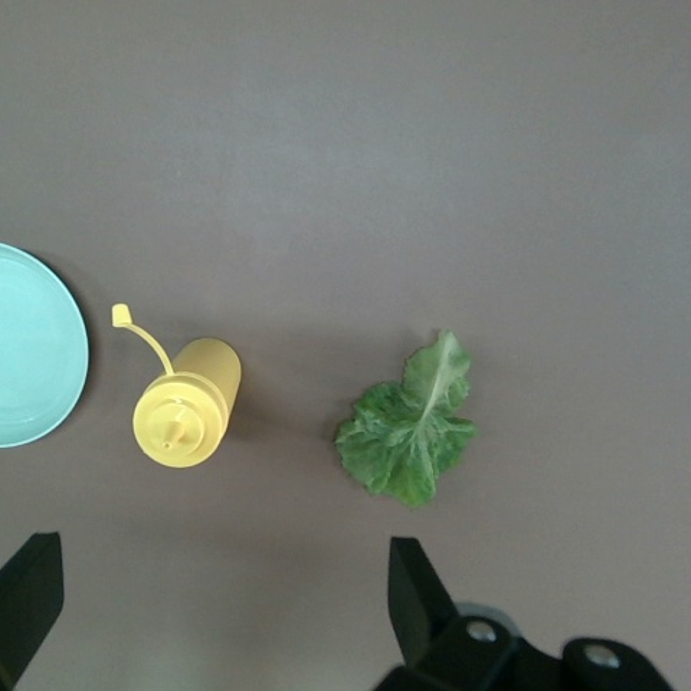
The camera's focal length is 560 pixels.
If the yellow squeeze bottle at x=182, y=413 is tapped gently on its right side as the camera sees it, so it shifts a bit, are the green lettuce leaf and the yellow squeeze bottle at x=182, y=413 closer together or further apart afterwards?
further apart
Which way does the green lettuce leaf slide in the picture if it's pulled away from the yellow squeeze bottle at x=182, y=413, left or right?
right
